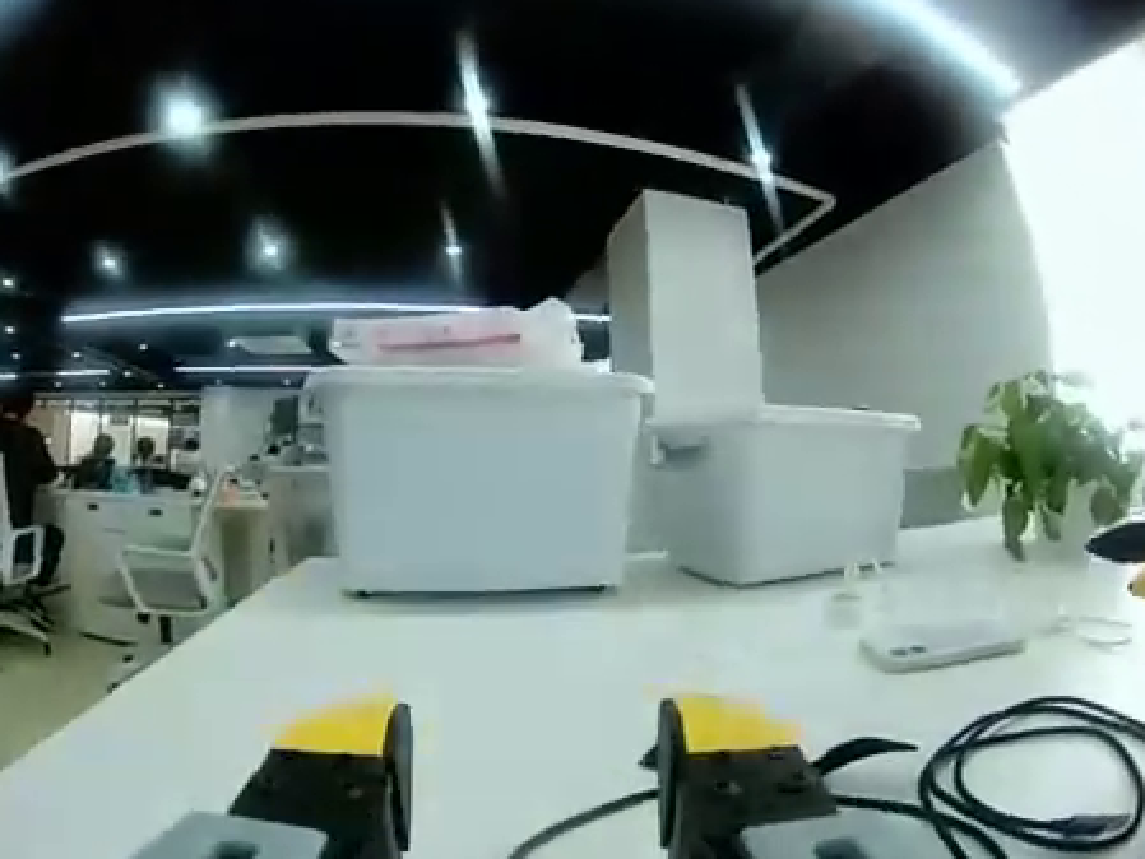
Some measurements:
Which side is the phone at (904,648) on compared to the white bin at (478,477) in the image, right or left? Answer in JSON.
Answer: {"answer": "right"}
Looking at the white bin at (478,477), would the phone at (904,648) have to come closer to the camera or go farther from it to end up there? Answer in JSON.
Answer: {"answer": "farther"}
Is the white bin at (478,477) thinner than 20 centimetres in width? Answer in JSON.
Answer: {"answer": false}
Direction in the image for moving the phone at (904,648) to the white bin at (478,477)? Answer up or down. Answer in JSON.
Answer: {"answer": "up"}
